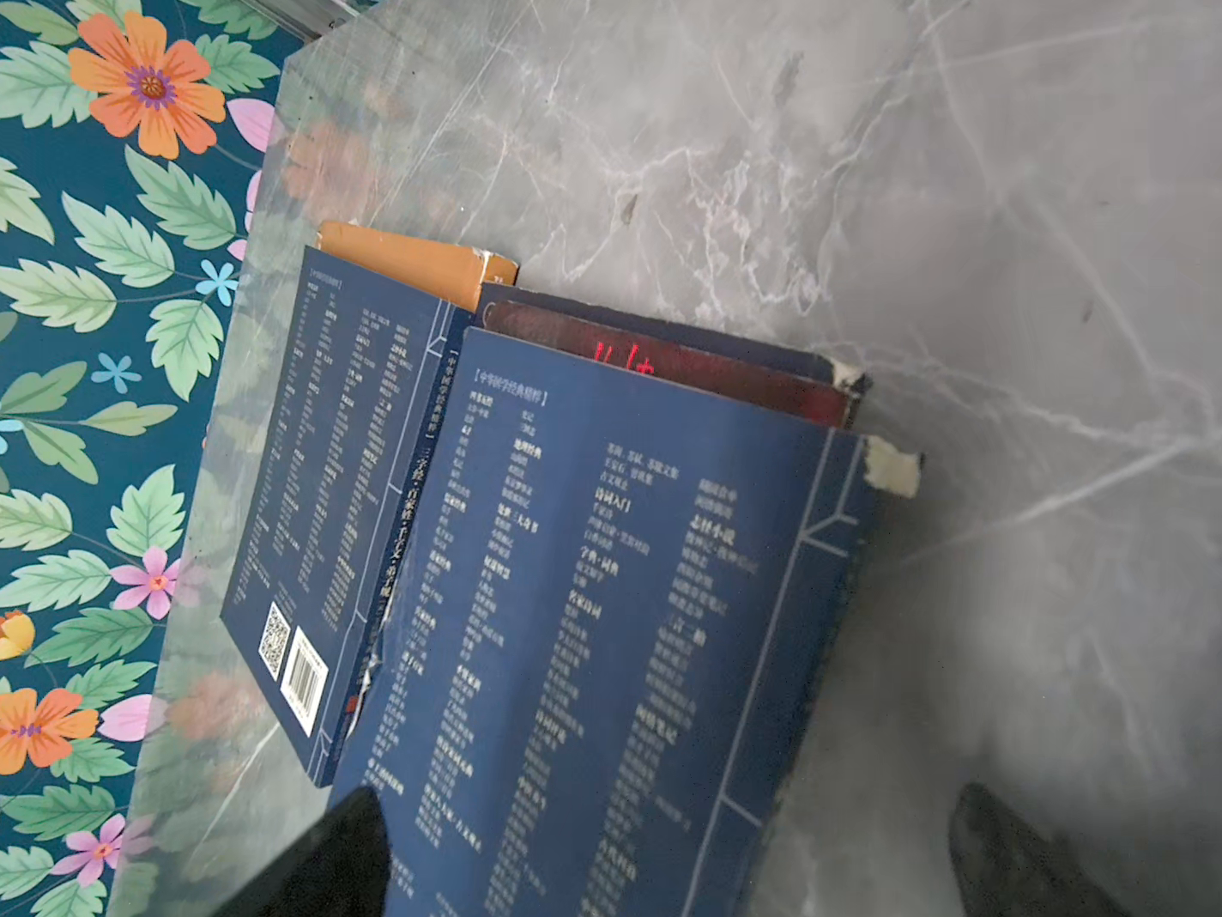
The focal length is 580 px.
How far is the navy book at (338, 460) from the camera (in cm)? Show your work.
Actual size ≈ 17.8 cm
Endpoints: (271, 705), (389, 278)
Size in the image = √((389 − 271)² + (705 − 278)²) = 443 px
Depth = focal length × actual size ÷ size in the image = 580 × 17.8 ÷ 443 = 23.3 cm
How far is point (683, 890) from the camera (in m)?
0.120
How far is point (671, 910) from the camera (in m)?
0.122
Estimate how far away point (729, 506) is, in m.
0.123
